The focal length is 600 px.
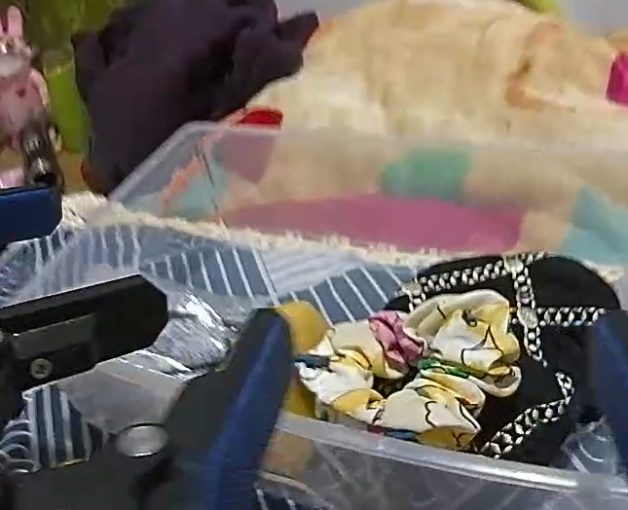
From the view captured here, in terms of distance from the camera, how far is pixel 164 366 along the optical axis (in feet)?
0.831

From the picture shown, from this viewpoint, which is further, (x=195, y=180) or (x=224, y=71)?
(x=224, y=71)

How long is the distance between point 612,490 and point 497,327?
72mm

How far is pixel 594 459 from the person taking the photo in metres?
0.210

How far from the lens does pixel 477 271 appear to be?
0.869 ft

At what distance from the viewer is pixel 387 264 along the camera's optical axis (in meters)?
0.320

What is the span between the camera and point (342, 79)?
0.710 metres

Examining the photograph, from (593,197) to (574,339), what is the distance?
7.4 centimetres

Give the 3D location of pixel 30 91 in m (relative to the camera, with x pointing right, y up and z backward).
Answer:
(-0.541, 0.281, -1.008)

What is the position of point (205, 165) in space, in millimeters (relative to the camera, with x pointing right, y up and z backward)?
(-63, 50, -341)

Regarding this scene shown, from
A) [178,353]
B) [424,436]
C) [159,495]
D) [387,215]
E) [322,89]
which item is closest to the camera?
[159,495]

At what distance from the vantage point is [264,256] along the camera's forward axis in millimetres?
347

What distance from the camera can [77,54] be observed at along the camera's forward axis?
0.908 metres

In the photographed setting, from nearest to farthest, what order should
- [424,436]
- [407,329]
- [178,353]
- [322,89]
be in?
[424,436] → [407,329] → [178,353] → [322,89]

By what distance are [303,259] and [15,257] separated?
0.229m

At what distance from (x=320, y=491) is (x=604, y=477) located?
0.101m

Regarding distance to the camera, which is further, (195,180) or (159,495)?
(195,180)

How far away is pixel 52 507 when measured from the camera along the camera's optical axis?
76mm

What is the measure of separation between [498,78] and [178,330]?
522mm

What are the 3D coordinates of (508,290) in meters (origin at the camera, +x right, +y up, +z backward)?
(0.082, -0.016, -0.247)

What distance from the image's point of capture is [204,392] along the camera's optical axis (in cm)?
9.7

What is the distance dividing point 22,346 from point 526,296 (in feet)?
0.628

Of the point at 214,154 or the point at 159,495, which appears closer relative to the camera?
the point at 159,495
